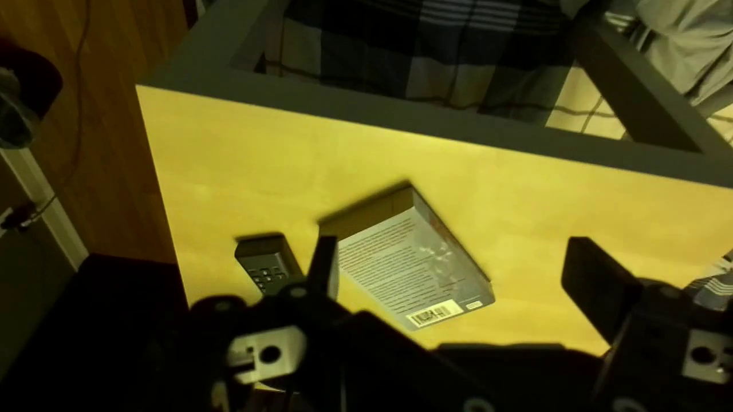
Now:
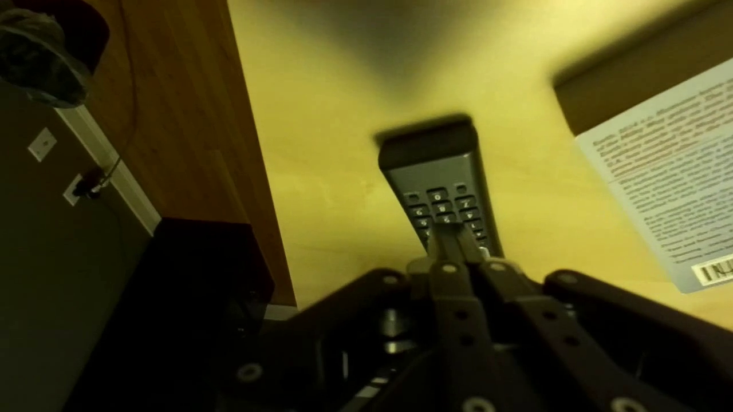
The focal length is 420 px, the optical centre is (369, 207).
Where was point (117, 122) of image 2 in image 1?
[57, 161]
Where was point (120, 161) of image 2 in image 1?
[55, 198]
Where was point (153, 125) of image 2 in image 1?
[93, 167]
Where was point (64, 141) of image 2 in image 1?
[0, 175]
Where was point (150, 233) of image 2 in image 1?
[74, 269]
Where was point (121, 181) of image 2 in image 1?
[52, 216]
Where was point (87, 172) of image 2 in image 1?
[18, 206]
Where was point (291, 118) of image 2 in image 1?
[190, 226]
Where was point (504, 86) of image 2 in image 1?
[295, 222]
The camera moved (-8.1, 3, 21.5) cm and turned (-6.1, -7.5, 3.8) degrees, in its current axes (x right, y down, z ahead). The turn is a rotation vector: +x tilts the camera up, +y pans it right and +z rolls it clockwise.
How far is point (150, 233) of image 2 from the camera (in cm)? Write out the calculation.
Same point in image 1: (74, 269)
Lens distortion: small
Without the rotation = (74, 269) rotated by (6.1, 7.5, -3.8) degrees = (155, 237)
Shift in x = 155 - 150 = 5 px, too small to triangulate
Depth by eye ~ 219.9 cm
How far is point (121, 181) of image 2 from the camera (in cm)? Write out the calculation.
Same point in image 1: (52, 216)
Lens distortion: small
Without the rotation = (52, 216) rotated by (6.1, 7.5, -3.8) degrees = (130, 190)
Shift in x = 130 - 121 = 9 px, too small to triangulate
Depth by eye ~ 189.9 cm
